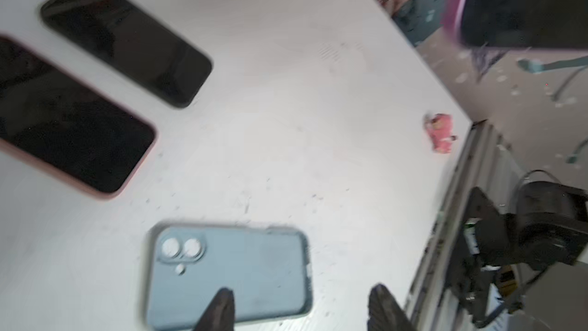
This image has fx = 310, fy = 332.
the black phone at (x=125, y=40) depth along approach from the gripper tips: 10 inches
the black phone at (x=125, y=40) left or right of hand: left
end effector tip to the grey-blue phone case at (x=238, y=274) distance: 8 inches
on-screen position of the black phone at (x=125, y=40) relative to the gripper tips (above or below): above
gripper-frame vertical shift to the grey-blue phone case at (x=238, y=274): down: 6 inches
